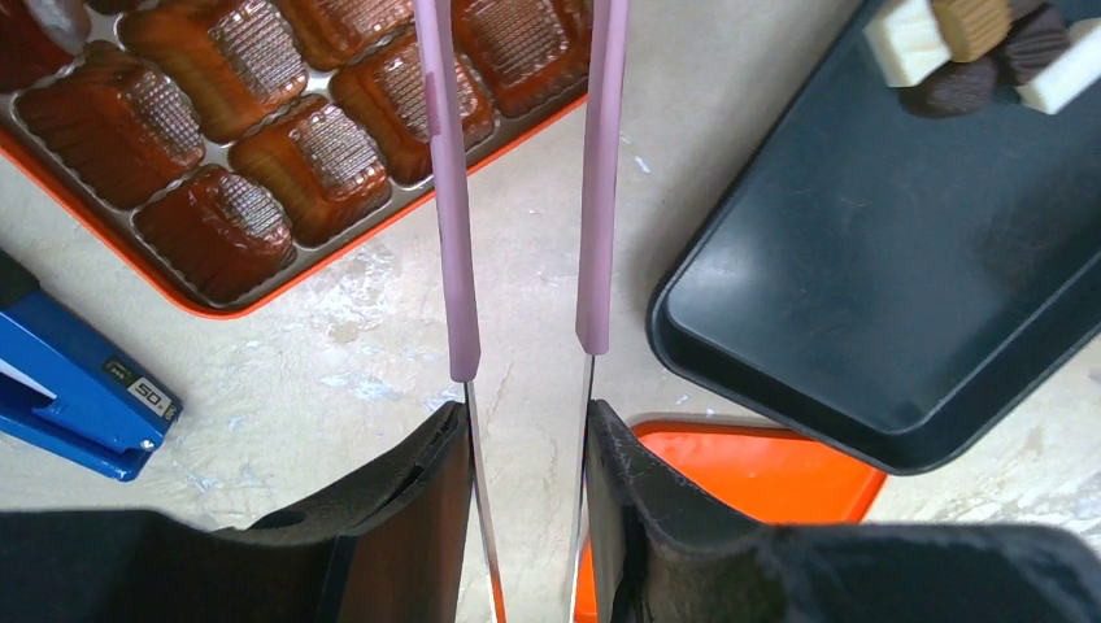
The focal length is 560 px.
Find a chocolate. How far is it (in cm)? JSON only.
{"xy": [953, 91], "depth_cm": 23.7}
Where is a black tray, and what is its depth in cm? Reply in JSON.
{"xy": [877, 297], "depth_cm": 30.5}
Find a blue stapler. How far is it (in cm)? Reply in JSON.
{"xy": [98, 412], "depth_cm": 25.1}
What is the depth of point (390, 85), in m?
0.219
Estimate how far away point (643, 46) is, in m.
0.229
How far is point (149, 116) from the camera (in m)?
0.215
